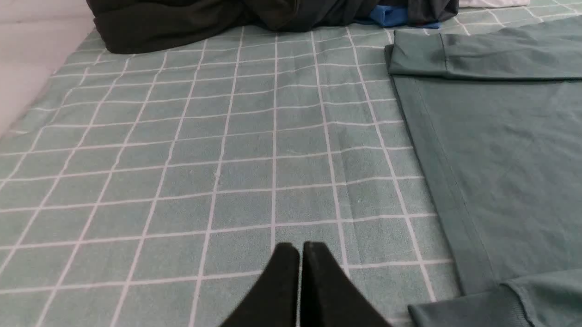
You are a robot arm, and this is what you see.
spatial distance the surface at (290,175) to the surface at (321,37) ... 27.6 cm
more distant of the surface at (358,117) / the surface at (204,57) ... the surface at (204,57)
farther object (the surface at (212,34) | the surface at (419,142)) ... the surface at (212,34)
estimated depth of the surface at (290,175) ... 34.2 cm
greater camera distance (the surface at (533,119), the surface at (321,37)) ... the surface at (321,37)
